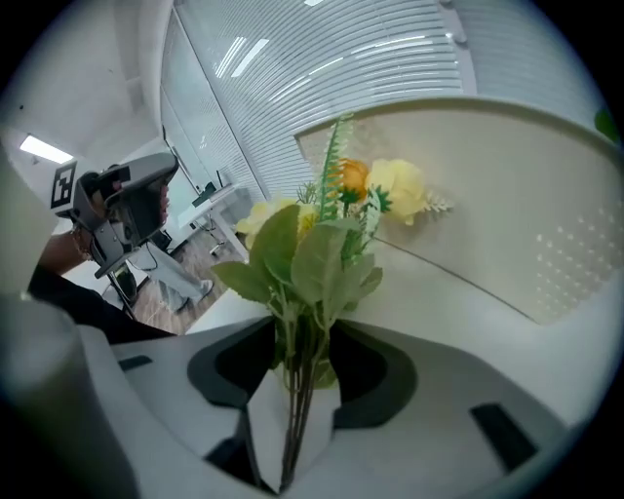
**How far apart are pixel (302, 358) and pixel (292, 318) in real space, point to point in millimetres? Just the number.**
32

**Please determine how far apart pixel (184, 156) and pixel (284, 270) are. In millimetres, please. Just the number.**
2657

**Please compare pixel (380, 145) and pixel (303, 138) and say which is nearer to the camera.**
pixel (380, 145)

